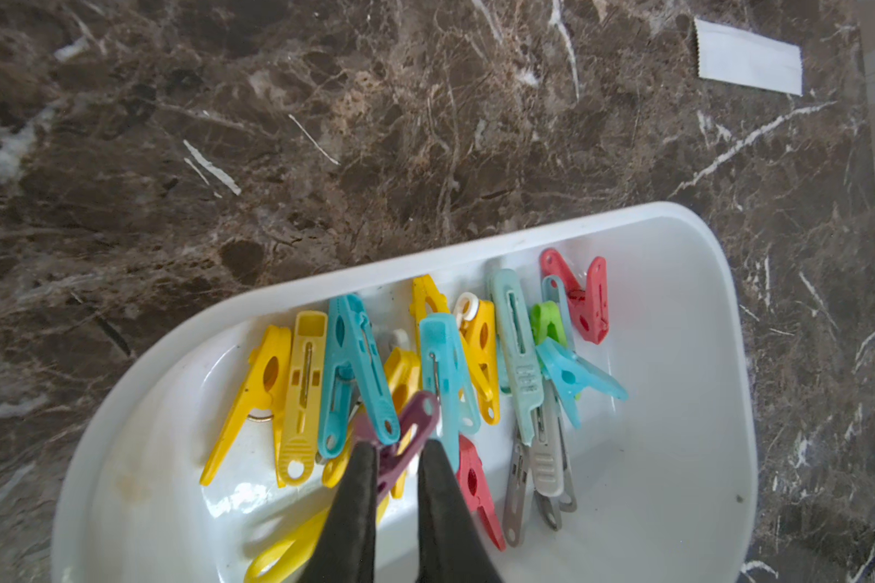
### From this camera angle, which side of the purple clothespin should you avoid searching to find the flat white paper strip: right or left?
left

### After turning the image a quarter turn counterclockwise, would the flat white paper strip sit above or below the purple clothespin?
above

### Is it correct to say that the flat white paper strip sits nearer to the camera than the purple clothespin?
no

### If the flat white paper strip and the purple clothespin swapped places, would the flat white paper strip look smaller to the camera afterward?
no

